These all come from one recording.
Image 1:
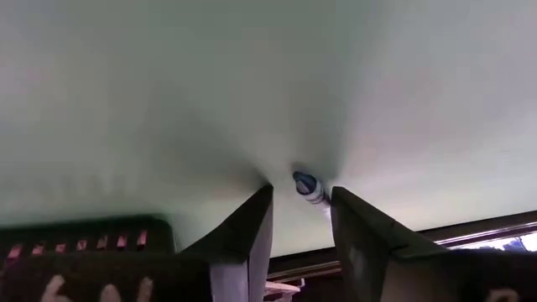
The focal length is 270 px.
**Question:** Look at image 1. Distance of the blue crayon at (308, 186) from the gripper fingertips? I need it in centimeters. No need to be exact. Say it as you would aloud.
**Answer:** One centimetre.

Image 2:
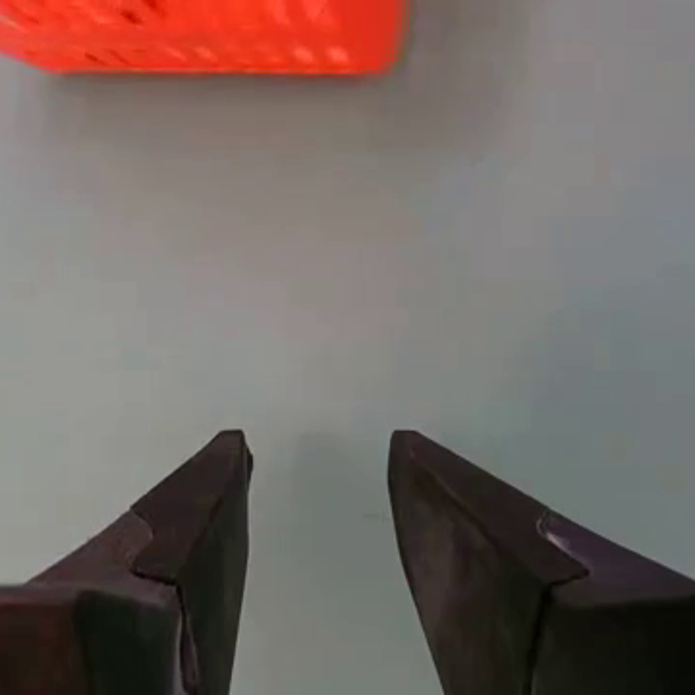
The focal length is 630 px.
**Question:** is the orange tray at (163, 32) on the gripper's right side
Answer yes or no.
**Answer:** No.

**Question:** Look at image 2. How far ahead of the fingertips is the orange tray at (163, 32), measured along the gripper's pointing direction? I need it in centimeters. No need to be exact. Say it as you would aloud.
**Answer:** Three centimetres.

